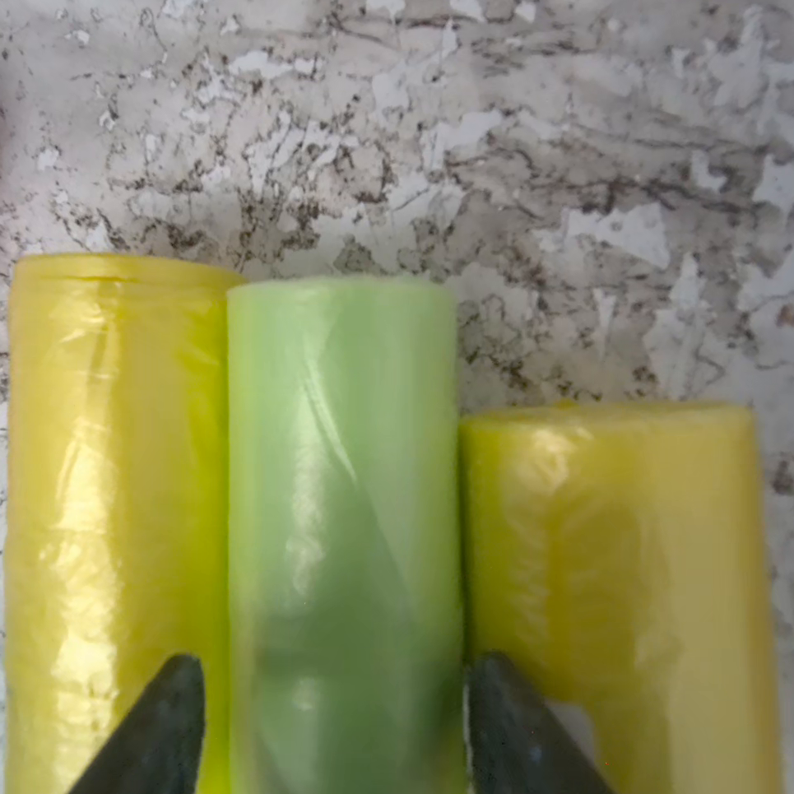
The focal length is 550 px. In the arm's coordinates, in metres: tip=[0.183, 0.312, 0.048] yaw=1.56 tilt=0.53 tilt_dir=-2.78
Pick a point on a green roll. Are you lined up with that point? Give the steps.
Green roll: at (347, 619)
Where the gripper would land: (324, 691)
Error right in the picture: about 0.005 m
Error up in the picture: about 0.013 m
Picture right, in the arm's axes = (cos(yaw), sin(yaw)) = (cos(1.56), sin(1.56)) = (0.011, 1.000)
Picture up, in the arm's axes = (-sin(yaw), cos(yaw)) = (-1.000, 0.011)
Move = error right * picture right + error up * picture up = 0.005 * (0.011, 1.000) + 0.013 * (-1.000, 0.011) = (-0.013, 0.005) m
New position = tip + move = (0.183, 0.312) + (-0.013, 0.005) = (0.170, 0.317) m
Length of the move = sqrt((-0.013)^2 + 0.005^2) = 0.014 m
Lined up (within 0.02 m)? 0.014 < 0.02, so yes
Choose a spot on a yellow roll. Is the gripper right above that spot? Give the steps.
Yellow roll: at (616, 551)
Where the gripper would land: (324, 691)
Error right in the picture: about 0.047 m
Error up in the picture: about 0.025 m
Picture right, in the arm's axes = (cos(yaw), sin(yaw)) = (cos(1.56), sin(1.56)) = (0.011, 1.000)
Picture up, in the arm's axes = (-sin(yaw), cos(yaw)) = (-1.000, 0.011)
Move = error right * picture right + error up * picture up = 0.047 * (0.011, 1.000) + 0.025 * (-1.000, 0.011) = (-0.024, 0.047) m
New position = tip + move = (0.183, 0.312) + (-0.024, 0.047) = (0.159, 0.359) m
Length of the move = sqrt((-0.024)^2 + 0.047^2) = 0.053 m
Lined up (within 0.02 m)? 0.053 >= 0.02, so no
